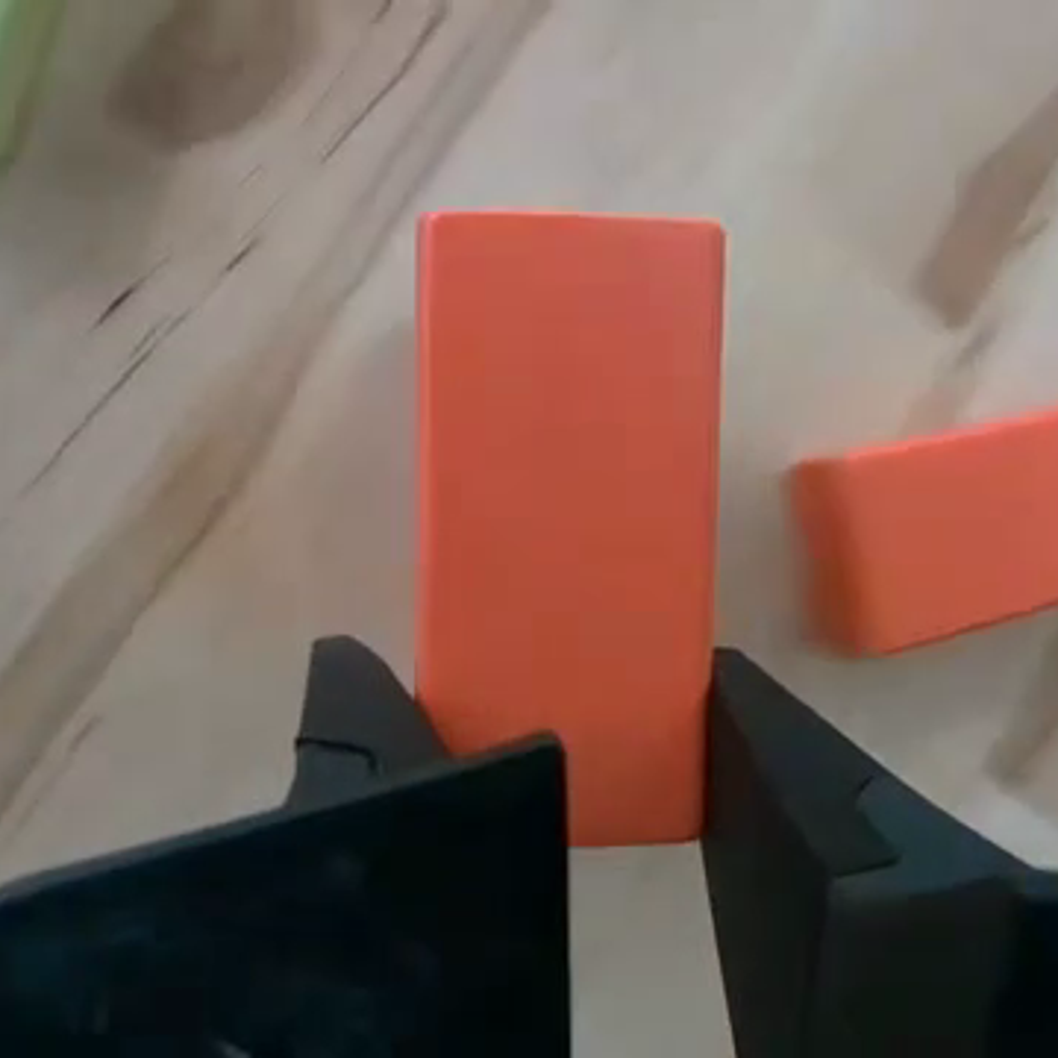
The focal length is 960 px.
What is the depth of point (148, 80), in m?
0.120
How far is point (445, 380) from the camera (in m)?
0.090
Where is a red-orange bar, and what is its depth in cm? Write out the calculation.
Pixel: (568, 312)
Edges: (421, 525), (711, 533)
Size in the image = sqrt((711 - 421)^2 + (533 - 525)^2) = 290 px
Actual size: about 2.8 cm
Distance from the camera = focal length * actual size / size in the image = 960 * 2.8 / 290 = 9.3 cm
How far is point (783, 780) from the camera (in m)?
0.074
